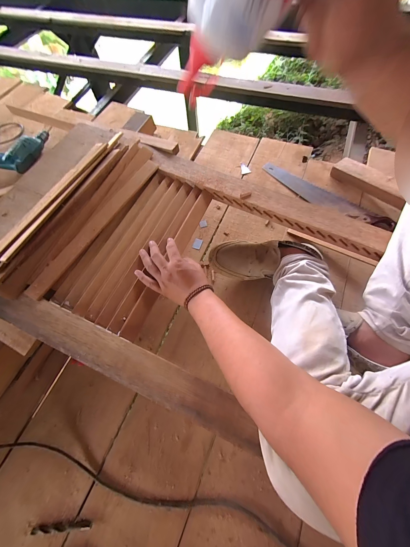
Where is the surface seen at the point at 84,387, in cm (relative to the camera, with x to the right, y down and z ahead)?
(-28.3, 26.8, 49.9)

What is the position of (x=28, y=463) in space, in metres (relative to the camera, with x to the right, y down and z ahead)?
(-0.369, 0.397, 0.442)

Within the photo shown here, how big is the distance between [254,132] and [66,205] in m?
2.29

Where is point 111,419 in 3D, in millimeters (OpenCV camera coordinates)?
(-208, 326, 472)

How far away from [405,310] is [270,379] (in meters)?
0.33

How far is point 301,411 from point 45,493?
0.56m

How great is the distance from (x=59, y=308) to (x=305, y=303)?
1.489 feet

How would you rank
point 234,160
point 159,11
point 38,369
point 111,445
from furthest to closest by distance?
1. point 159,11
2. point 234,160
3. point 38,369
4. point 111,445

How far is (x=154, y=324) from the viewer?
550 millimetres

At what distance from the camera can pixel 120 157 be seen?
0.50 meters

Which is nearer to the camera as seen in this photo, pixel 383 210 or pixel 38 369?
pixel 38 369

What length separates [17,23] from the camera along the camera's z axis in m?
1.61

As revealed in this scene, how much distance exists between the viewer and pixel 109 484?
41.9 centimetres

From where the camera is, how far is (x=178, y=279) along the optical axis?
1.310ft

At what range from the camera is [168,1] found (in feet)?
5.44

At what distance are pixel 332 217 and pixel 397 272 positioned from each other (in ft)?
0.56

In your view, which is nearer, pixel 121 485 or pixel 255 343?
pixel 255 343

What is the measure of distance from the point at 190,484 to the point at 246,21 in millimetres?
656

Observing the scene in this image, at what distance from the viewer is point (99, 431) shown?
1.498ft

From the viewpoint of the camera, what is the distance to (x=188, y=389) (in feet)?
1.13

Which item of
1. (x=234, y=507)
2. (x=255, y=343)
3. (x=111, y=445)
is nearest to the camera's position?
(x=255, y=343)

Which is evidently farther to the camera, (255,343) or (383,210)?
(383,210)

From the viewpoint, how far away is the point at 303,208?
0.49 meters
